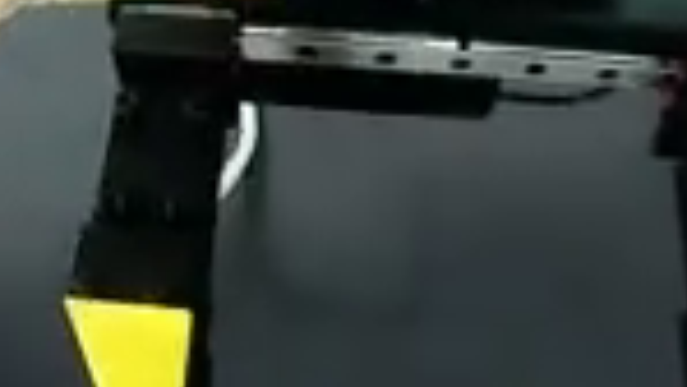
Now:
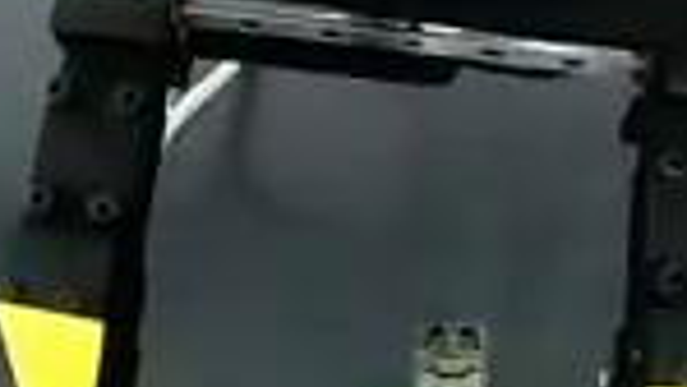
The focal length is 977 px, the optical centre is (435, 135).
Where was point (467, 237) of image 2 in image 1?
[476, 310]
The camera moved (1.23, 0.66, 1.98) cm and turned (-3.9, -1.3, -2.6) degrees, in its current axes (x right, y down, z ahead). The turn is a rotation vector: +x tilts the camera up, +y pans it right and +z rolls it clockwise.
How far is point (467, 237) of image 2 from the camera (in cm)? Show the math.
In image 1: (476, 310)
Lens distortion: small
With the camera's turn undone = (476, 310) rotated by (3.9, 1.3, 2.6) degrees = (491, 244)
Disparity in x = 491 - 467 = 24 px
Pixels from centre = 491 - 435 = 56 px
Depth = (focal length * move right - pixels from centre * move ahead) / disparity = (977 * 1.23 - 56 * 1.98) / 24 = (1201.71 - 110.88) / 24 = 1090.83 / 24 = 45.5 cm
